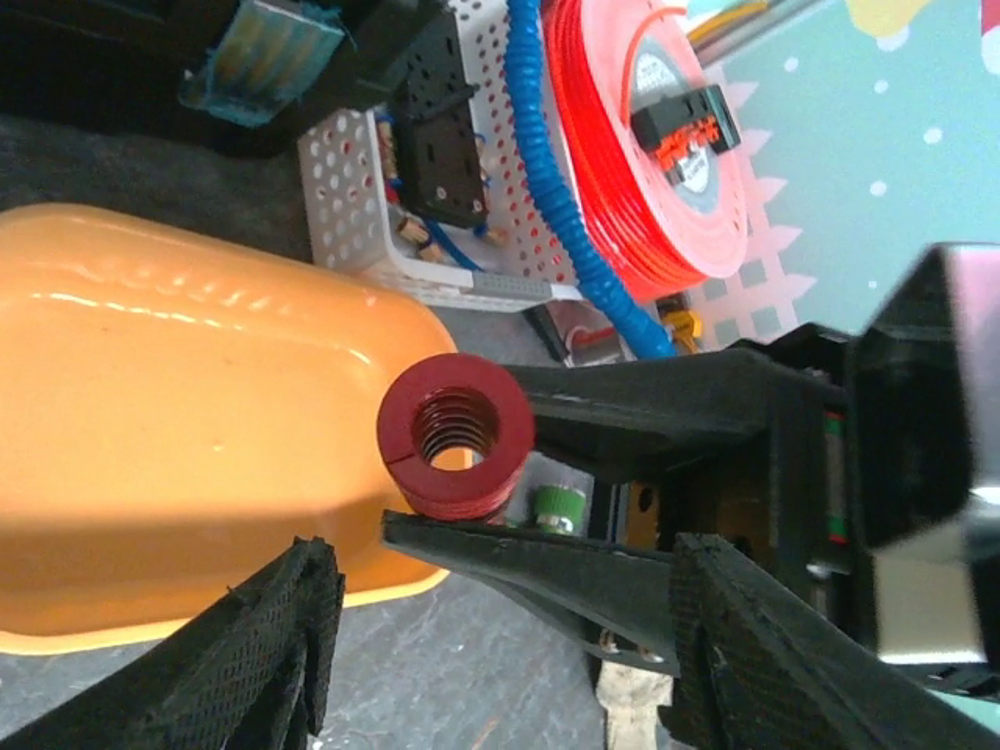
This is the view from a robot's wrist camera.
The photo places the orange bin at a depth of three hundred seventeen millimetres.
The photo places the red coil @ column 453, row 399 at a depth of one hundred thirty-three millimetres.
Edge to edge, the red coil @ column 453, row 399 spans thirty-two millimetres.
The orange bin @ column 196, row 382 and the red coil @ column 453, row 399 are two hundred thirty-nine millimetres apart.
